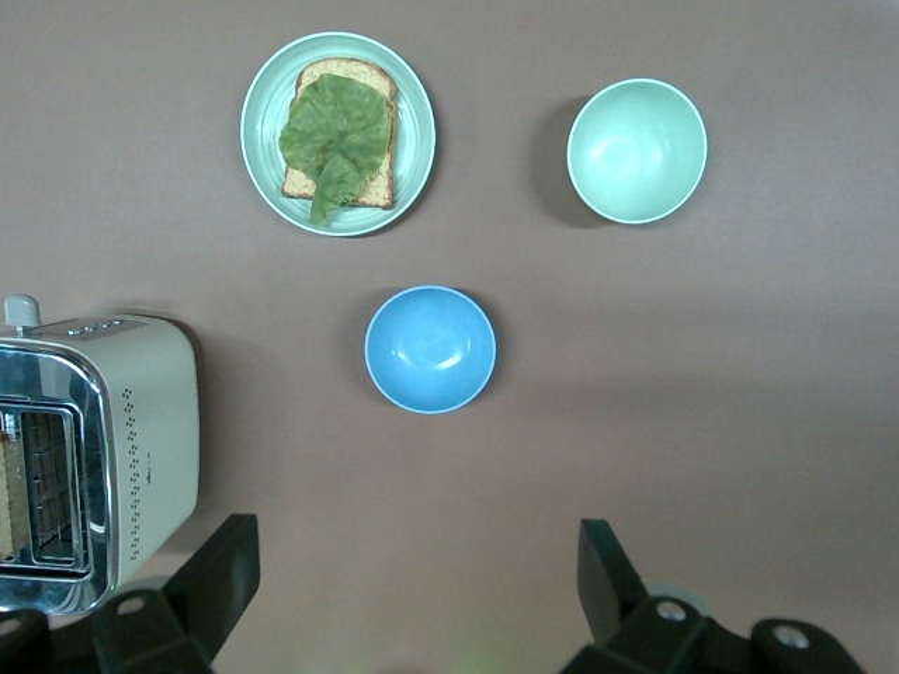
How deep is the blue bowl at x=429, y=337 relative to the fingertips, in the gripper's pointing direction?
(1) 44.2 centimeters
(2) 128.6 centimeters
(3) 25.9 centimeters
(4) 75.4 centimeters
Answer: 1
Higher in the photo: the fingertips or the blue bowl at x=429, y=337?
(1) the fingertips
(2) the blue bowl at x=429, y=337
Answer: 2
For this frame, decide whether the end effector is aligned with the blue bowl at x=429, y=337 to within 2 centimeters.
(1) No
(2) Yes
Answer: 1
